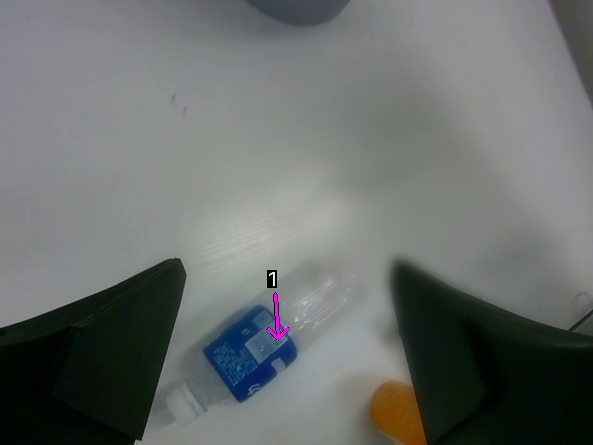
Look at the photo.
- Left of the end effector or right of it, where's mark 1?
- left
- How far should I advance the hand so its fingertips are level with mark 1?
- 4.7cm
